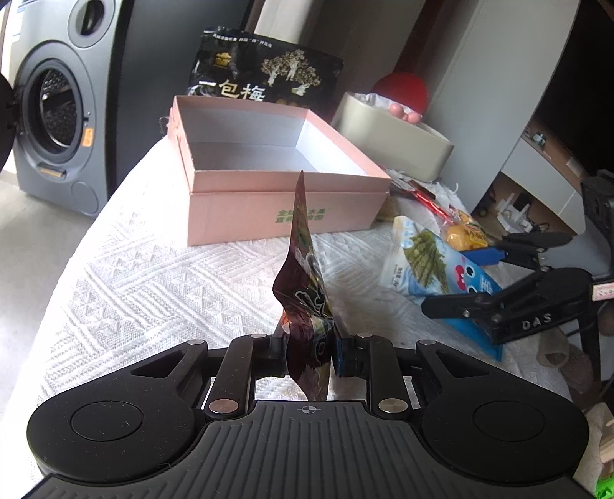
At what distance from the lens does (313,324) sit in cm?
11.8

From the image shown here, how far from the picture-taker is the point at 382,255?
0.297 metres

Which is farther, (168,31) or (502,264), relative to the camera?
(168,31)

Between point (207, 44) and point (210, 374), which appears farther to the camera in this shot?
point (207, 44)

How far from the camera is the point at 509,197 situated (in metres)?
1.450

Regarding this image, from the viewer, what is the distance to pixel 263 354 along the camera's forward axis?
0.322ft

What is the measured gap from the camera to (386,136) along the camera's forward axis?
0.467m

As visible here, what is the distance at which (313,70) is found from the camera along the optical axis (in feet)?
1.310

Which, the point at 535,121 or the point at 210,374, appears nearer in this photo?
the point at 210,374

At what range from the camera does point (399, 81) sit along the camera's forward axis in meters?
0.717

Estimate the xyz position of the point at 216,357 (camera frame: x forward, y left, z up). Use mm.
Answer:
(89, 30, -35)

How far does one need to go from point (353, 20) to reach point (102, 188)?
935 mm

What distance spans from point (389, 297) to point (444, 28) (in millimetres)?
1271

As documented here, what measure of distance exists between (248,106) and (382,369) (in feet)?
1.215

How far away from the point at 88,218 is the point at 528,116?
1815 mm

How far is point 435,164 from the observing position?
1.666 ft

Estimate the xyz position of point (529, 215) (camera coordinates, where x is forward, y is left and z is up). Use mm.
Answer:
(1509, -1508, 261)

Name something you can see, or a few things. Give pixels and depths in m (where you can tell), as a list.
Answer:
- open pink box [284, 215]: 0.241 m
- cream tub [395, 142]: 0.475 m
- dark red snack pouch [303, 269]
- washing machine [54, 115]
- black bag [265, 77]: 0.397 m
- packet [422, 253]: 0.232 m
